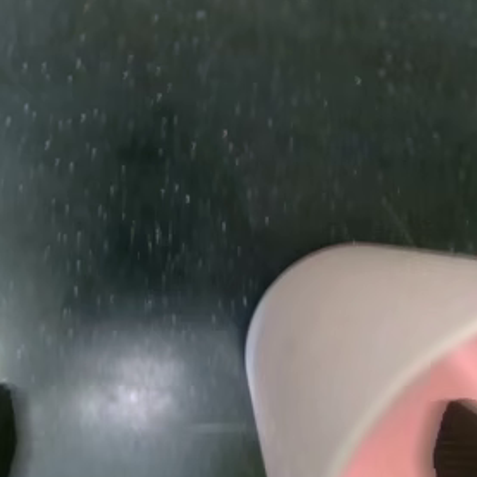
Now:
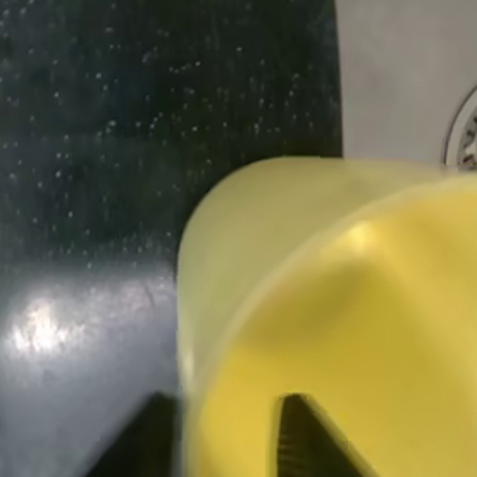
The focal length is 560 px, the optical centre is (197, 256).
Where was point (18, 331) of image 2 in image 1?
out of view
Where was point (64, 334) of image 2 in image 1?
out of view
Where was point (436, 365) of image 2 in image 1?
out of view
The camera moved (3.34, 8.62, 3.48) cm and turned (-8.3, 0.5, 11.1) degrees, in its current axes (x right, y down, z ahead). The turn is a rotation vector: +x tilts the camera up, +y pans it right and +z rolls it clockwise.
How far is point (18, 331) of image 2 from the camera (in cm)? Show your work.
In image 1: out of view, so can't triangulate
Estimated depth ≈ 14.6 cm
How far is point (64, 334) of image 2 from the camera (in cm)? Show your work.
In image 1: out of view, so can't triangulate
Estimated depth ≈ 14.9 cm
